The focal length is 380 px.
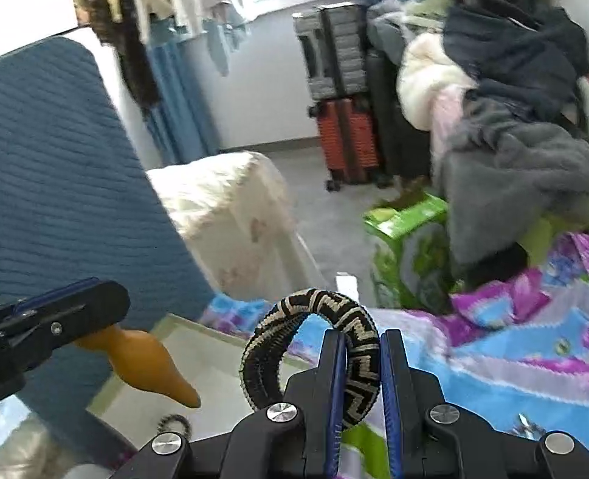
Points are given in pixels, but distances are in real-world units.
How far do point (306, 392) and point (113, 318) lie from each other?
99 mm

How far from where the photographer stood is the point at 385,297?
2.942 ft

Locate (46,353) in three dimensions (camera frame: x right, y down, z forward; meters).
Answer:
(-0.095, 0.041, 0.113)

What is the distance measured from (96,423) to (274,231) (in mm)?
584

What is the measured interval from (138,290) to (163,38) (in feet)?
5.223

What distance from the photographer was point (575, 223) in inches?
19.66

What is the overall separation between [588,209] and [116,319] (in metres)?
0.658

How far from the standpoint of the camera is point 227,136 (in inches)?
99.43

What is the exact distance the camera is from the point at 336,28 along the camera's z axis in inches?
51.32

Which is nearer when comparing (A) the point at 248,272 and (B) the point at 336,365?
(B) the point at 336,365

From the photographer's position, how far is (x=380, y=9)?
1389 millimetres

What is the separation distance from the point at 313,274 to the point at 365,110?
83.0cm

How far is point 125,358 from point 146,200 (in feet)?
1.265

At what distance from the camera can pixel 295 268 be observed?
3.095ft

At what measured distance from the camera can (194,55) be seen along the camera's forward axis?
7.213ft

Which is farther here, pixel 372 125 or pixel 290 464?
pixel 372 125

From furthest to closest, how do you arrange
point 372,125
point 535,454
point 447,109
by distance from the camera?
point 372,125 → point 447,109 → point 535,454

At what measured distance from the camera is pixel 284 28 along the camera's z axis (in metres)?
1.927

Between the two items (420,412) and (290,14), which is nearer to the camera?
(420,412)

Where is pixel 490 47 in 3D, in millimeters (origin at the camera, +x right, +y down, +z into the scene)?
(455, -474, 729)

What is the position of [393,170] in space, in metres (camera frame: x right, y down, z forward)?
(0.412, -0.292, 1.517)

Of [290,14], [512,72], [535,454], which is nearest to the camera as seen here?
[535,454]

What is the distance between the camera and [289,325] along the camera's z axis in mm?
124
